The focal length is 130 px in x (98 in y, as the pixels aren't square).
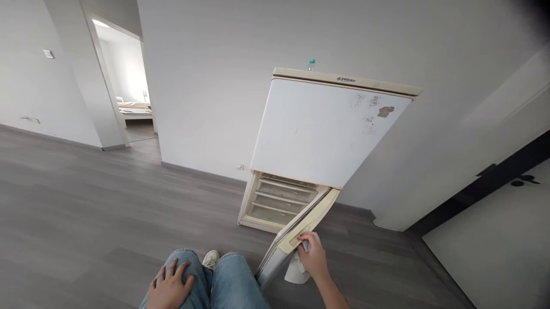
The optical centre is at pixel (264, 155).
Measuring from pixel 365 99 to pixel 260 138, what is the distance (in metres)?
0.443

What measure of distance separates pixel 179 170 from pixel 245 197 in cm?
135.3

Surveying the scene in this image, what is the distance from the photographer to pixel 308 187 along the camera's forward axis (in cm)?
88.8

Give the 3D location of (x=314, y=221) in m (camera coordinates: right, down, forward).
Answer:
(0.179, 0.315, 0.476)

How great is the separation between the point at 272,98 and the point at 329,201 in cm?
63.8

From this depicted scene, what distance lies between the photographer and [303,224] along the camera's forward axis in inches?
17.81

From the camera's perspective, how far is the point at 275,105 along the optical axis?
0.544m

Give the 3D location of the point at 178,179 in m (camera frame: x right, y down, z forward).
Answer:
(-1.109, 0.426, 1.719)

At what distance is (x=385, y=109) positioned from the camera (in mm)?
488

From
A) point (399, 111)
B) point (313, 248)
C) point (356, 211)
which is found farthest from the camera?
point (356, 211)

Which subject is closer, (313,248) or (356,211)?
(313,248)

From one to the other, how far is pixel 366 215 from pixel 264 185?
1.464m

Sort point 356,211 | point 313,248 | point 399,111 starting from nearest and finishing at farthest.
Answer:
1. point 313,248
2. point 399,111
3. point 356,211

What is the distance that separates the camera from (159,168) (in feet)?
6.132

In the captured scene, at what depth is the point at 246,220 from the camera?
3.625 ft

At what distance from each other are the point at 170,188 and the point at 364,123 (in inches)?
77.17

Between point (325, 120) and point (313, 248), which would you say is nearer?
point (313, 248)

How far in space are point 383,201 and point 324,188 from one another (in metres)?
1.156

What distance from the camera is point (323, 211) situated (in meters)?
0.529

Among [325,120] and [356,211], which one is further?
[356,211]

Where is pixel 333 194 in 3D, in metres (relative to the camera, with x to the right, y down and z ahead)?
(0.349, 0.259, 0.666)

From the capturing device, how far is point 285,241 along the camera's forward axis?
1.250ft

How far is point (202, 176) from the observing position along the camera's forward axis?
1.752 meters
